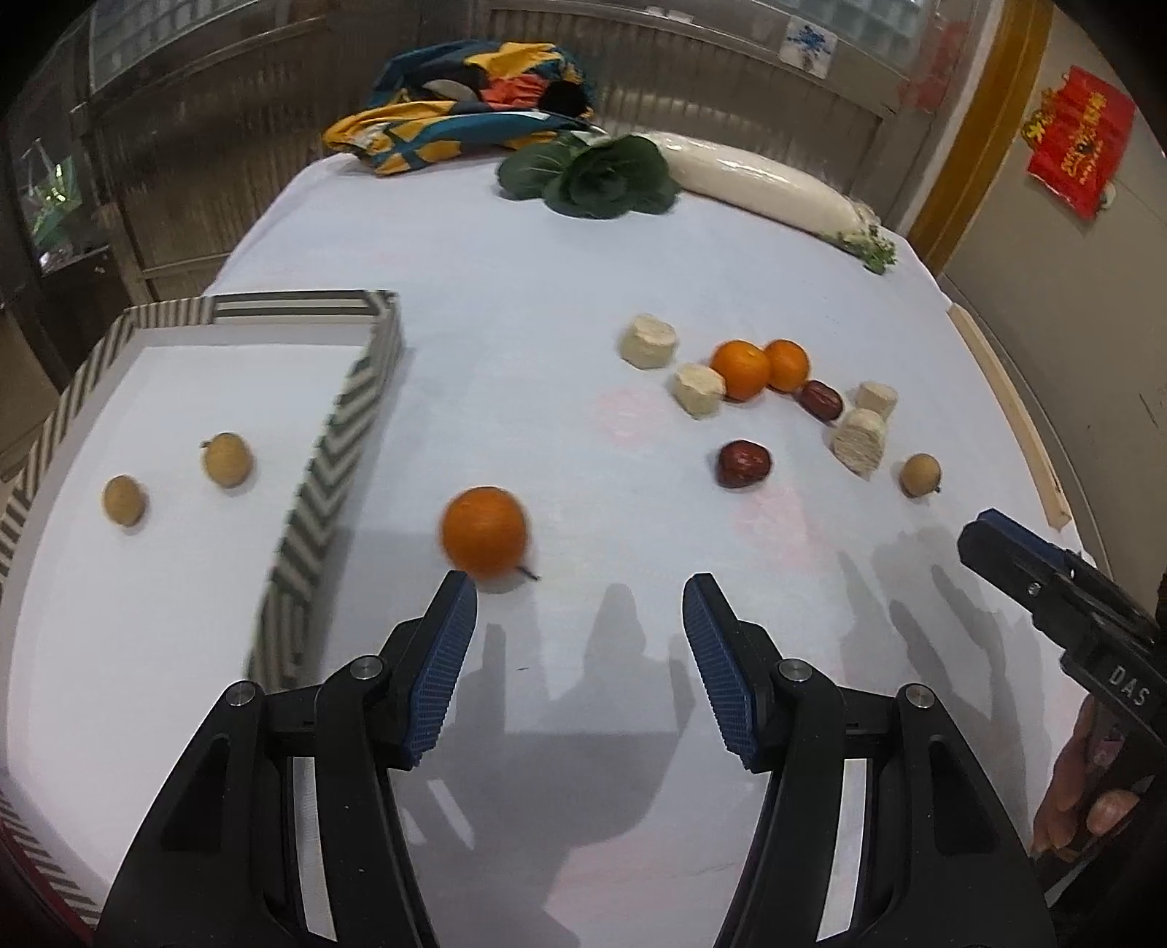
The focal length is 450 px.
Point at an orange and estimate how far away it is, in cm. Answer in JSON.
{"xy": [483, 531], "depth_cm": 14.3}
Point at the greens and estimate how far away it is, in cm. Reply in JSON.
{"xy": [591, 175], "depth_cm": 33.3}
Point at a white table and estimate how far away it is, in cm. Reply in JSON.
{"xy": [511, 292], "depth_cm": 25.9}
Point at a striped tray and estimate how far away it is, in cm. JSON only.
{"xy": [343, 437], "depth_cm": 16.0}
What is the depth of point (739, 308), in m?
0.290
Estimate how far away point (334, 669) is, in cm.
13.3
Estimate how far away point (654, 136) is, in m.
0.370
